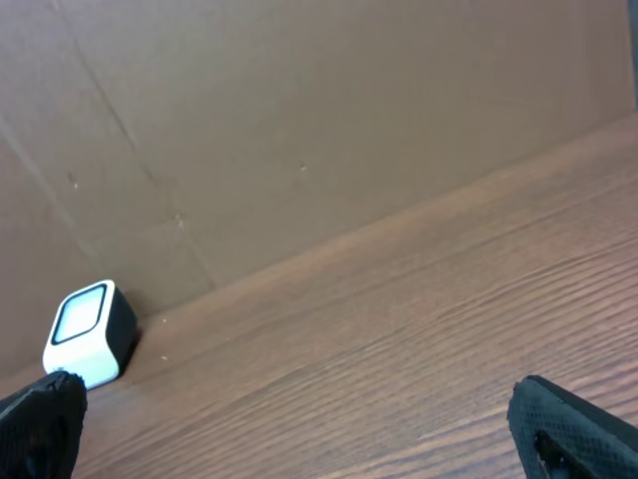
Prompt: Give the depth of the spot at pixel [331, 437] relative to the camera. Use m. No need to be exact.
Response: 0.33 metres

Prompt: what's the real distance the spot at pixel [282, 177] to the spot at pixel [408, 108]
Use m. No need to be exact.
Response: 0.20 metres

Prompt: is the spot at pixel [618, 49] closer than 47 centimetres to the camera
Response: nope

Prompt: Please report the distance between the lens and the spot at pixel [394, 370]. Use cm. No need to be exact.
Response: 37 centimetres

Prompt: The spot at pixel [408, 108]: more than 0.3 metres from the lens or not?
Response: yep

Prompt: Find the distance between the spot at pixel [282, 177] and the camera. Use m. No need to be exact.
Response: 0.61 metres

